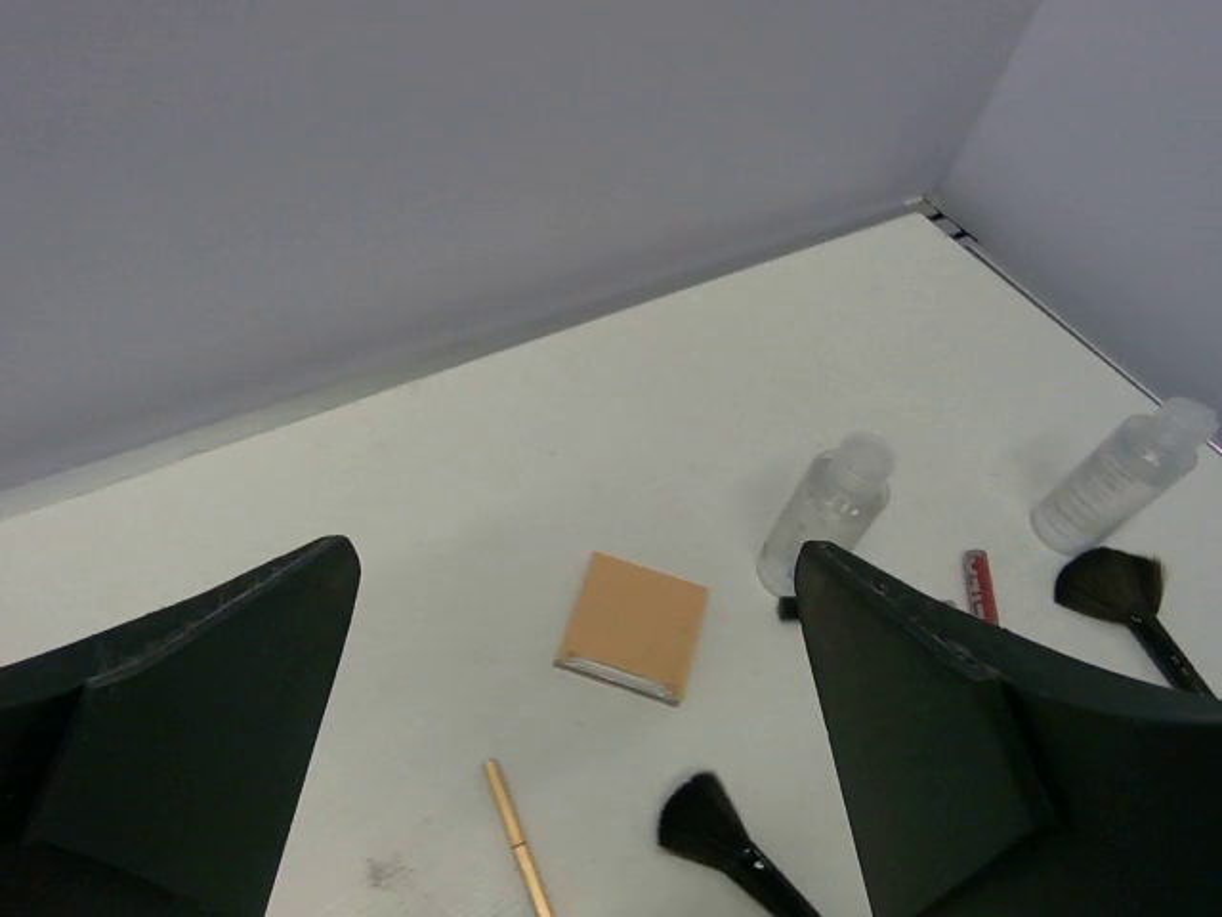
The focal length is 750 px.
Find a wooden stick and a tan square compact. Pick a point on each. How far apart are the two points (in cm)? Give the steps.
Wooden stick: pixel (522, 858), depth: about 32.6 cm
Tan square compact: pixel (632, 627), depth: about 39.1 cm
Difference across the image: about 10.2 cm
Depth difference = 39.1 - 32.6 = 6.5 cm
Total distance = sqrt(difference across the image^2 + depth difference^2) = sqrt(10.2^2 + 6.5^2) = 12.1 cm
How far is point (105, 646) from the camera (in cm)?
9.0
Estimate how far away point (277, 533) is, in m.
0.41
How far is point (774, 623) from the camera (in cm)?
41.3
